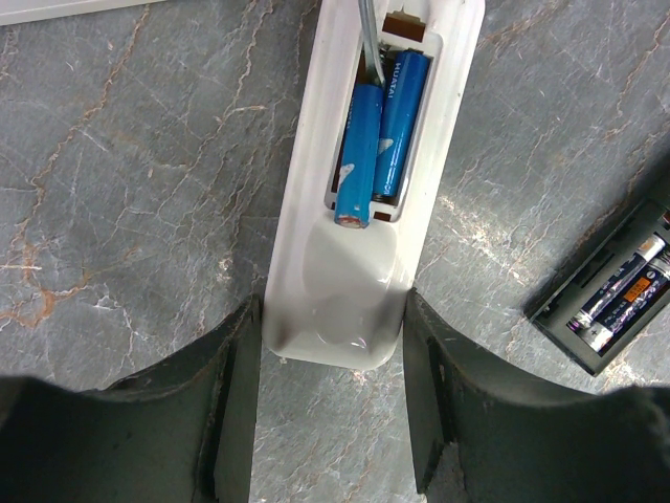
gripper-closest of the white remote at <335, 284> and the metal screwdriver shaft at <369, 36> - The white remote
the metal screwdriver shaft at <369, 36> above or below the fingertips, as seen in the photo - Above
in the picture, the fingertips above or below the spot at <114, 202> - Below
